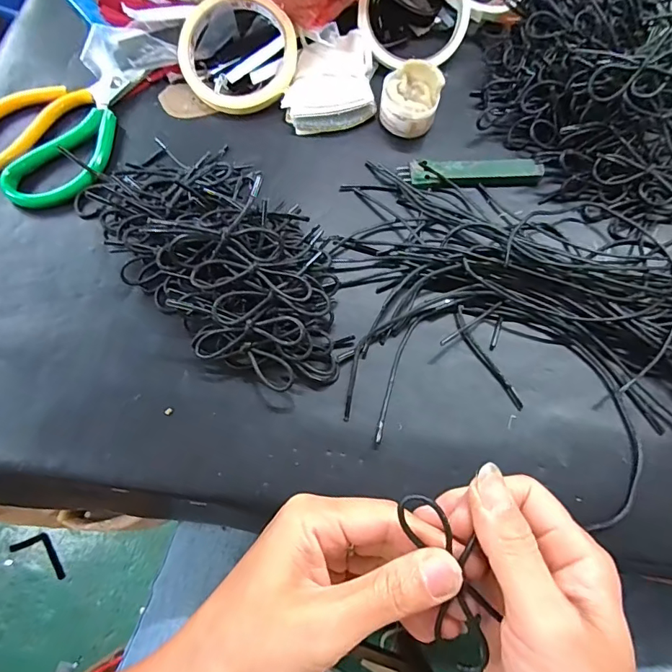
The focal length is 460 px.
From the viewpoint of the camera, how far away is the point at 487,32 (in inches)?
16.09

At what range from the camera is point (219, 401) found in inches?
11.57

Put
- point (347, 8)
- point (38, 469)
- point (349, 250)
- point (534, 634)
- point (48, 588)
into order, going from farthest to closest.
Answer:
point (48, 588)
point (347, 8)
point (349, 250)
point (38, 469)
point (534, 634)

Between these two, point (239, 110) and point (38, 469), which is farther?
point (239, 110)

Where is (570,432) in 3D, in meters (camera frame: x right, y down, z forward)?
(0.150, 0.062, 0.296)

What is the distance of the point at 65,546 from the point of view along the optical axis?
903mm

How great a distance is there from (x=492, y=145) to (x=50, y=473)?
15.64 inches

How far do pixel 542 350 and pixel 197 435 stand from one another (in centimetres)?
23.3

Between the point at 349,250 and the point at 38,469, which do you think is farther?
the point at 349,250

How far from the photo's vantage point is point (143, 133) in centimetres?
36.5

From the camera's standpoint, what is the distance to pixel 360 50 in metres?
0.383

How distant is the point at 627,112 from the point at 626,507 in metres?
0.271

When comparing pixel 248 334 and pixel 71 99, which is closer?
pixel 248 334

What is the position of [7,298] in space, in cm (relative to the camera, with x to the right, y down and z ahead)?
(-22.3, -2.6, 31.5)

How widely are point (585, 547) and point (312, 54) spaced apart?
1.289 feet

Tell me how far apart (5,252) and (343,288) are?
0.791 feet

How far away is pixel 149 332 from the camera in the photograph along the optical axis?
1.022 feet

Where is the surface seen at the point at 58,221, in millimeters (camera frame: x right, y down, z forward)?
(-203, -84, 340)

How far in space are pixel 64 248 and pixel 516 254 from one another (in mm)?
319

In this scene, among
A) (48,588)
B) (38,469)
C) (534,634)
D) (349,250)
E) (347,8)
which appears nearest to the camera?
(534,634)

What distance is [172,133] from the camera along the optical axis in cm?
37.0

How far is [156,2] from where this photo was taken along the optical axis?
0.396m

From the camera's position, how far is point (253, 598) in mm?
172
